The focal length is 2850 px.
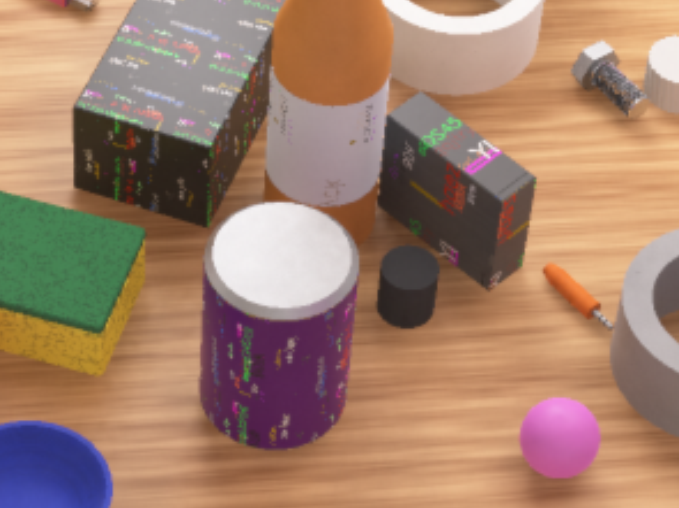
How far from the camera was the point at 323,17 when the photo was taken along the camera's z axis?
137.8cm

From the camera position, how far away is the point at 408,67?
157.3cm

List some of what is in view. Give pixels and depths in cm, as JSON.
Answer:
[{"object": "box", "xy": [454, 191], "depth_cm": 146.0}, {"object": "bottle", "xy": [332, 65], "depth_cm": 139.0}]

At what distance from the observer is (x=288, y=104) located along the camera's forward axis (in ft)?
4.661

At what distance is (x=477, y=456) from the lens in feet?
4.650

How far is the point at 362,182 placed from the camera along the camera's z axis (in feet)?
4.801

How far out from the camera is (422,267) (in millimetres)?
1454

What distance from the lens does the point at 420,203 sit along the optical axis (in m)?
1.490
